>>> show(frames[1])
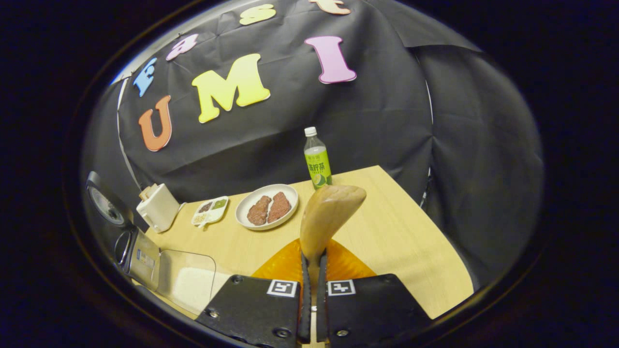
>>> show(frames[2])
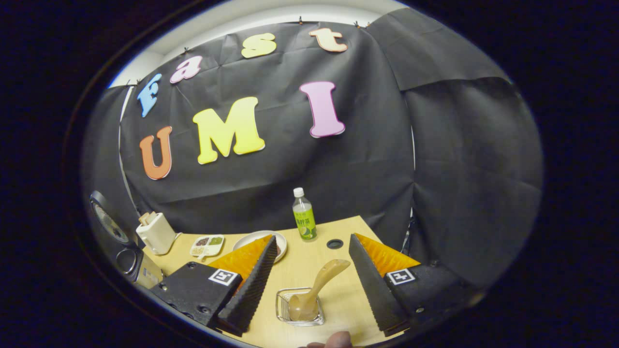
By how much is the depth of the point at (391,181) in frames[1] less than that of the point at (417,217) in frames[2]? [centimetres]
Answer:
27.5 centimeters.
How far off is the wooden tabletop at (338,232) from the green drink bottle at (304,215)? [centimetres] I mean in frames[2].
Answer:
~16.1 centimeters.
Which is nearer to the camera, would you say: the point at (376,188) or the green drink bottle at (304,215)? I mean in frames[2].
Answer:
The green drink bottle at (304,215).
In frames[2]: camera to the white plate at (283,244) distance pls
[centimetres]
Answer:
~47.3 centimeters.
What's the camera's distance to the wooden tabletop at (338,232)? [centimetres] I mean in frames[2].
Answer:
~51.4 centimeters.
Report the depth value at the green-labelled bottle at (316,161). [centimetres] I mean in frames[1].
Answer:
~40.3 centimeters.
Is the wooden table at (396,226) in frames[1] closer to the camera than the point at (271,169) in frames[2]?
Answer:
Yes.
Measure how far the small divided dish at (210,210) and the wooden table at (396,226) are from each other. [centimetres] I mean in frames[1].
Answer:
~60.7 centimeters.
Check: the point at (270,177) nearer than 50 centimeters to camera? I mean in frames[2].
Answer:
No.
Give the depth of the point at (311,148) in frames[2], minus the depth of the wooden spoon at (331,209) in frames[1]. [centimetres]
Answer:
59.9 centimeters.
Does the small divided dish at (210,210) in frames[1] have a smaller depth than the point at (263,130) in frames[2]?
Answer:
Yes.
